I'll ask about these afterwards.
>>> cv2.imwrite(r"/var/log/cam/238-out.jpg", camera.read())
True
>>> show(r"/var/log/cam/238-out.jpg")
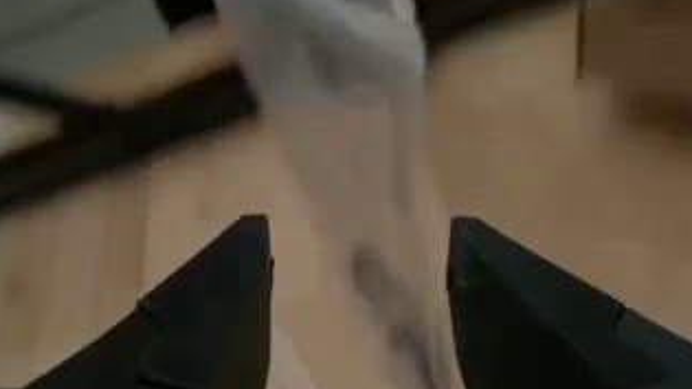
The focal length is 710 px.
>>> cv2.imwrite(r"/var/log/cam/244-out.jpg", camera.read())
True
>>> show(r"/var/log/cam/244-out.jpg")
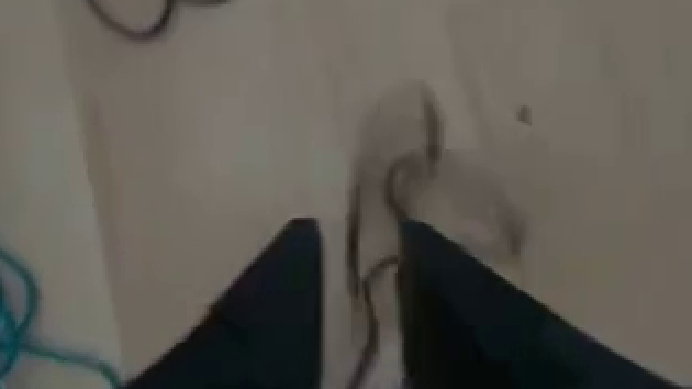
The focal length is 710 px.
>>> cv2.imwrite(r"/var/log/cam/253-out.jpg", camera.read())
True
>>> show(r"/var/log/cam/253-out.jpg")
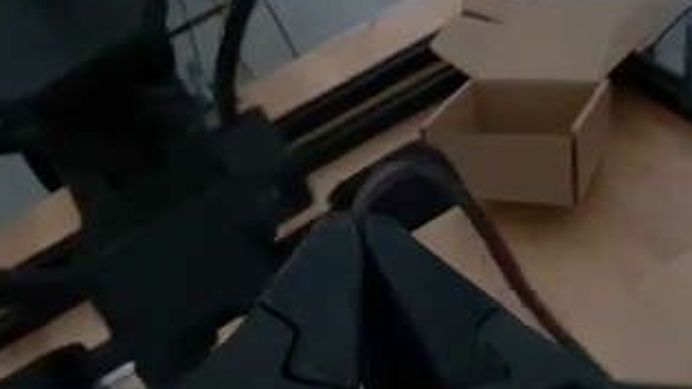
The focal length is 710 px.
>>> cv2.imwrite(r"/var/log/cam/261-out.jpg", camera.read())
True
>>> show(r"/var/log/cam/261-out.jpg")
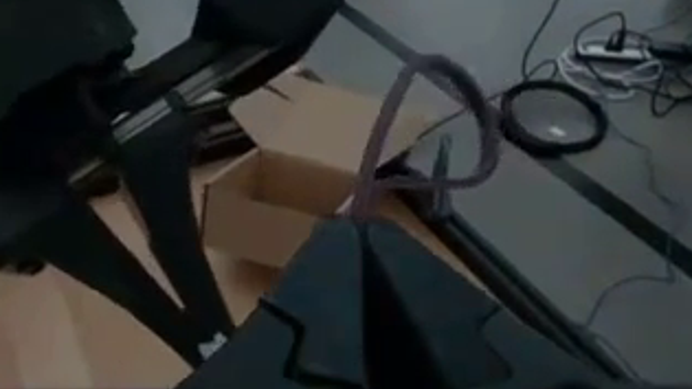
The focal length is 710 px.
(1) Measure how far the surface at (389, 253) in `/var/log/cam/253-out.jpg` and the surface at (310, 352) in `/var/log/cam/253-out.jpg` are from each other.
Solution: 2.6 centimeters
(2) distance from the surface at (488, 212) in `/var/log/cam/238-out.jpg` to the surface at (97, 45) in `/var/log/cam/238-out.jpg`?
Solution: 208.6 centimeters
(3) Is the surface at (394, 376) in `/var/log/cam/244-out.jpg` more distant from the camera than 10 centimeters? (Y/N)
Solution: Y
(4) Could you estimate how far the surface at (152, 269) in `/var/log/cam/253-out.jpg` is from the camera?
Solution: 18.7 centimeters
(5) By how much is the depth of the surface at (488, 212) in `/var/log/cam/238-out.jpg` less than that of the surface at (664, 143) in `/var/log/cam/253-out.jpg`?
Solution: 8.4 centimeters
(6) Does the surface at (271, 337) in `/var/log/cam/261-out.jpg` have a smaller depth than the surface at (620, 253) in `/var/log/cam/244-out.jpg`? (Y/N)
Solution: Y
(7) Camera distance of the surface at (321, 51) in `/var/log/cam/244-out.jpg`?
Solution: 23.4 centimeters
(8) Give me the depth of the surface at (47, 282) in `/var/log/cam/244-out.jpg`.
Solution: 23.8 centimeters
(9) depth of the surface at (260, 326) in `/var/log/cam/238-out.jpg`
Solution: 9.3 centimeters
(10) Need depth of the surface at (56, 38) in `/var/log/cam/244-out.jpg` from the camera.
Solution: 24.0 centimeters
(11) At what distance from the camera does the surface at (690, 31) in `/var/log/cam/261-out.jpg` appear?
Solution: 249.5 centimeters
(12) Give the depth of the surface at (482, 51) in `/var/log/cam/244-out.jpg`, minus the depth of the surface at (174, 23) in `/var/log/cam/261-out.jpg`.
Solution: -212.7 centimeters
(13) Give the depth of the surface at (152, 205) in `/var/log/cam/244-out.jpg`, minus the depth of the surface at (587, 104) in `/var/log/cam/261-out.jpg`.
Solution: -185.5 centimeters
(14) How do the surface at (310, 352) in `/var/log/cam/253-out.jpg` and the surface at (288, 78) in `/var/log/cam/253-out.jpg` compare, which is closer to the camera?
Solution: the surface at (310, 352) in `/var/log/cam/253-out.jpg`
